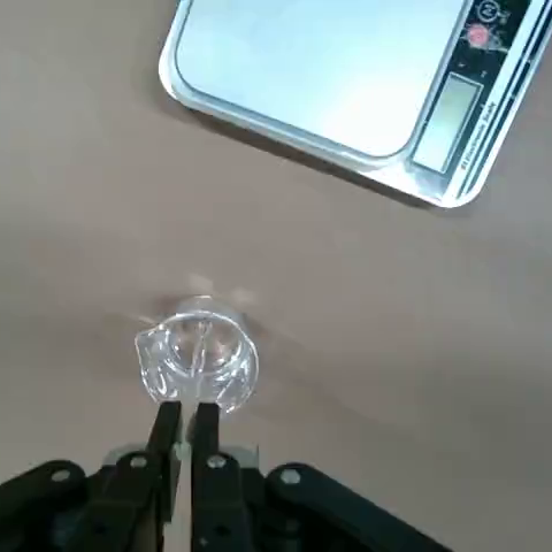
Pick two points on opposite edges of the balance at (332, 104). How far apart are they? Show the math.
Physical span: about 19.7 cm
Edge pixels: (182, 104), (520, 104)
Apparent span = 520 - 182 = 338 px
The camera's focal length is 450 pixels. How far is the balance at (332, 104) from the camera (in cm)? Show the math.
Distance from the camera = focal length * physical span / apparent span = 450 * 19.7 / 338 = 26.2 cm
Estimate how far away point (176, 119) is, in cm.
28.0
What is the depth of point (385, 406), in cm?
30.2
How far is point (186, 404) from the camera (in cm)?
23.1
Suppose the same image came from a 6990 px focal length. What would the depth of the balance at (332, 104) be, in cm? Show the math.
Distance from the camera = focal length * physical span / apparent span = 6990 * 19.7 / 338 = 407.4 cm
